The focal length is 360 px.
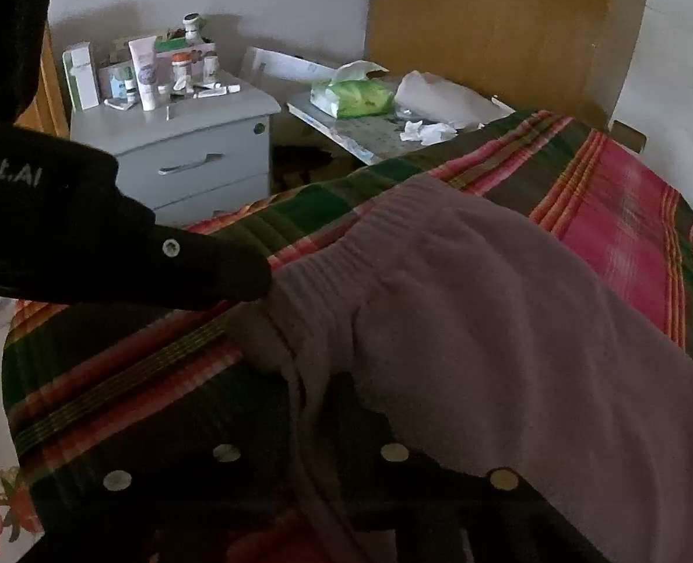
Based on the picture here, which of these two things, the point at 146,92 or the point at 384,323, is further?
the point at 146,92

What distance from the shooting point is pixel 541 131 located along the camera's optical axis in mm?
367

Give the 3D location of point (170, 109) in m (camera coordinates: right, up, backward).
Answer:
(-0.327, 0.333, -0.565)

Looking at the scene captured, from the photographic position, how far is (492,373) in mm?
125

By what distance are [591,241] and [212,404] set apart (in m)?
0.282

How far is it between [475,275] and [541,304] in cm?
3.8

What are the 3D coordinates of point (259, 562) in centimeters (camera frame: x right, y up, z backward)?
(-2.5, -8.9, -8.5)

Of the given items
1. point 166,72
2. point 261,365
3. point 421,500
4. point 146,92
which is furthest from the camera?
point 166,72

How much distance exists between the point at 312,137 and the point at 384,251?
102.5 centimetres

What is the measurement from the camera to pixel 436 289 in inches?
5.54

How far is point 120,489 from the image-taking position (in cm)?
5.8

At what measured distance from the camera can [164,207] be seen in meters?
0.618

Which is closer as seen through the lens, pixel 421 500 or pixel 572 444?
pixel 421 500

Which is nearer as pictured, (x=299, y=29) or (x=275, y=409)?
(x=275, y=409)

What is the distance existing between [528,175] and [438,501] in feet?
0.992

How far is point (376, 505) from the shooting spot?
6.6 cm

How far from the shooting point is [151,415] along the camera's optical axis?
0.112m

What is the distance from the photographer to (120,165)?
49.8cm

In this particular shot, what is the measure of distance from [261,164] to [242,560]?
71.1 cm

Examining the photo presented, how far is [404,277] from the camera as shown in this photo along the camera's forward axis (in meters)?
0.144

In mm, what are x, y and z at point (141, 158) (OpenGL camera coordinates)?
(-348, 216, -517)

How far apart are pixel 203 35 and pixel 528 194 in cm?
100.0

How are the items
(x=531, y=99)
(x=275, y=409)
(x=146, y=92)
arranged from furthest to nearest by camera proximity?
1. (x=531, y=99)
2. (x=146, y=92)
3. (x=275, y=409)
